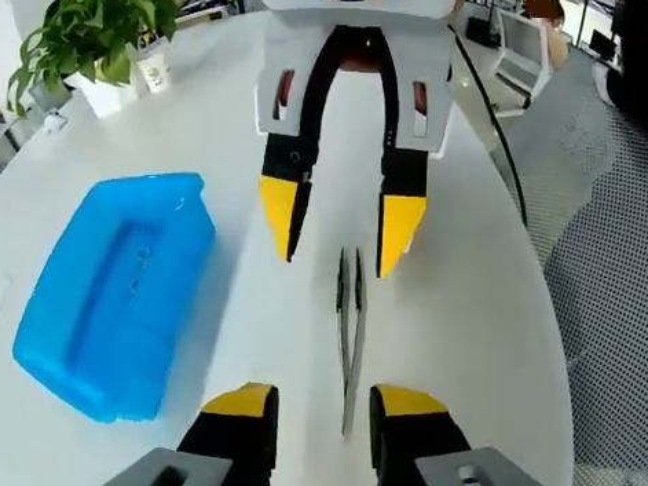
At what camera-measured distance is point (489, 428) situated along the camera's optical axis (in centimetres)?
12.3

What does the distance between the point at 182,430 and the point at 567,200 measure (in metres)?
0.343

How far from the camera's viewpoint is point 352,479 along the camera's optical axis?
114 millimetres

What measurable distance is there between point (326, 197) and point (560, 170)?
22.4 centimetres

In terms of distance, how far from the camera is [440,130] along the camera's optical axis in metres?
0.119

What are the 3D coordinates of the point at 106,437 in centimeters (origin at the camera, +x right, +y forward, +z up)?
(-14.6, 11.9, -12.7)

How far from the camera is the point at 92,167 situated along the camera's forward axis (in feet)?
1.020

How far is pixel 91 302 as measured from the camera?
0.179m

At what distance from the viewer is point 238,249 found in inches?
8.22

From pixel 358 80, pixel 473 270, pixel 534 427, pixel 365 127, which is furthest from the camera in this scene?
pixel 358 80

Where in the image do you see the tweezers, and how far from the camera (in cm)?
(346, 386), 14.8 cm

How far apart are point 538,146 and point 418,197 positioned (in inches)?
8.01

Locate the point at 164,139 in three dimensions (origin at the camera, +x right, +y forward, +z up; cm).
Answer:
(-20.9, 32.4, 13.8)

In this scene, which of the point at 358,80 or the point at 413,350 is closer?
the point at 413,350

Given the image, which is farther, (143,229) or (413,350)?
(143,229)

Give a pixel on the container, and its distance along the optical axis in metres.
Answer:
[117, 288], 0.188 metres

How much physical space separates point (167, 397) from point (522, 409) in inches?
8.73

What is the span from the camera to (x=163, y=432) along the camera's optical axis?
5.02 inches

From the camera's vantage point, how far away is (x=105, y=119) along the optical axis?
424 millimetres
